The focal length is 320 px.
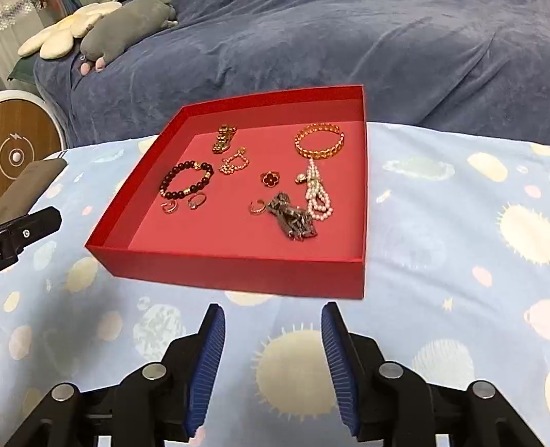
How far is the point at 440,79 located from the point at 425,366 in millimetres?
675

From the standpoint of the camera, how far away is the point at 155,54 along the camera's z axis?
85.4 centimetres

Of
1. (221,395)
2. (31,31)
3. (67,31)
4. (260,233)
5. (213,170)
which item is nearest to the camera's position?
(221,395)

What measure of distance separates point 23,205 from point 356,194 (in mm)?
529

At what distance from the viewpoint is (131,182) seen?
0.314m

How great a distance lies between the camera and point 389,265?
0.230m

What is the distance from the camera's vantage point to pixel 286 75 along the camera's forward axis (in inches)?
29.12

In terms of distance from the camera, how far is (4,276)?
1.089ft

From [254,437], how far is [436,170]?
28.1cm

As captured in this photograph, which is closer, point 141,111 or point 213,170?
point 213,170

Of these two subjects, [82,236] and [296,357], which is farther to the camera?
[82,236]

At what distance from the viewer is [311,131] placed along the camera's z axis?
36.7 cm

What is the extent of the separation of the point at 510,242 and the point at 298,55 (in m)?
0.665

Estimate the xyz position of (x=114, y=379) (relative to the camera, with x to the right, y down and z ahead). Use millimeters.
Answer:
(-131, 126, 212)

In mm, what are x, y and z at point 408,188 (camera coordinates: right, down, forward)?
(124, -33, 276)

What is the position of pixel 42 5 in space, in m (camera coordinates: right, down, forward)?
(-1.226, -1.163, 1.028)

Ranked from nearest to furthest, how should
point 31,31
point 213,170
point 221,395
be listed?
point 221,395 < point 213,170 < point 31,31

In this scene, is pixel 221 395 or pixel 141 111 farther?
pixel 141 111

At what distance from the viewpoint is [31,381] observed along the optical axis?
8.51 inches

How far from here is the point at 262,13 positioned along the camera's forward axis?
90.3 cm

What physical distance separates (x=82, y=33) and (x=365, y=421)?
1409mm

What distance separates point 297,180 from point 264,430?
224mm

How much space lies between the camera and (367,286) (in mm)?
224
